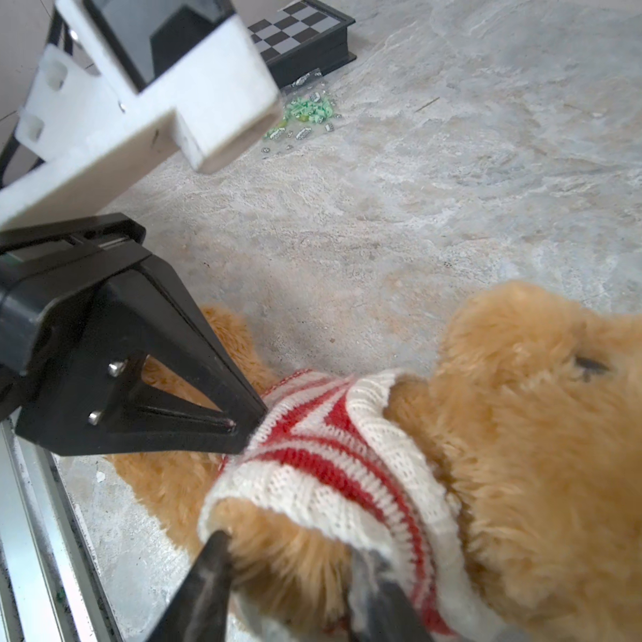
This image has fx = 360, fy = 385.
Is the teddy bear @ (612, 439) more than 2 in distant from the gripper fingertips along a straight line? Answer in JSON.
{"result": true}
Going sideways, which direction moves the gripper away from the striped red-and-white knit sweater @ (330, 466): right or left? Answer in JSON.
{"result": "left"}
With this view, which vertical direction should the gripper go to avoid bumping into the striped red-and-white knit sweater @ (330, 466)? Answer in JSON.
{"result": "down"}
